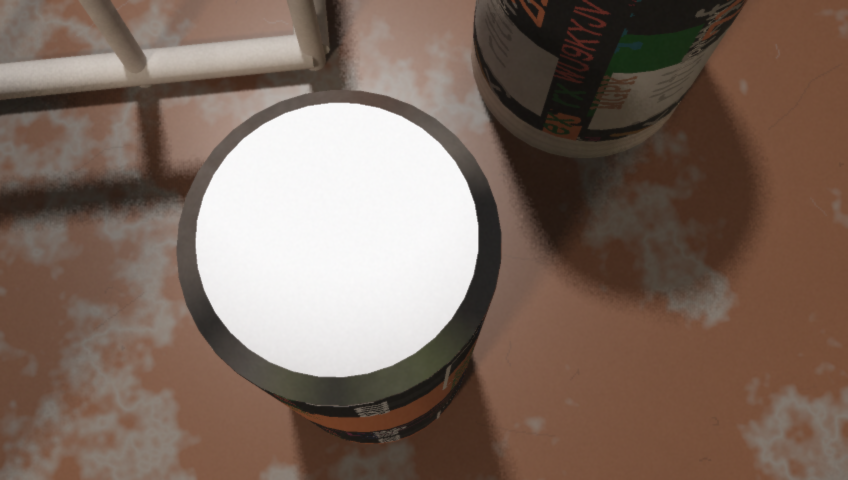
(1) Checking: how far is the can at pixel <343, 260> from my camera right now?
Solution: approximately 6 inches
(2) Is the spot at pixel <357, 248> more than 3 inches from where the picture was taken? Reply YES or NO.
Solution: YES
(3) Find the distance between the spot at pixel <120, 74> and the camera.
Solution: approximately 12 inches
